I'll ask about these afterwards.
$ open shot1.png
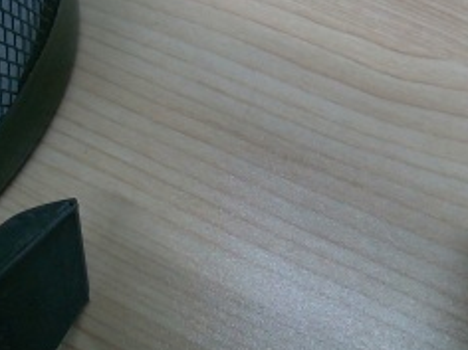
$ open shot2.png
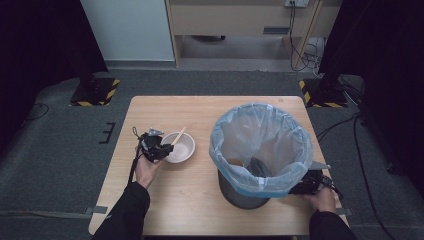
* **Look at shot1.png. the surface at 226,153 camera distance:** 10.5 centimeters
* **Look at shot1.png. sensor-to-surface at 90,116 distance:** 11.3 centimeters
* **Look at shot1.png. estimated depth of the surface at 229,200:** 9.9 centimeters
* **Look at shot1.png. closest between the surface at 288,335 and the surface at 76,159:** the surface at 288,335
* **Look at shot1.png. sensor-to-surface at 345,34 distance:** 12.2 centimeters
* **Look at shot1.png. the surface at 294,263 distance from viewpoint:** 9.1 centimeters
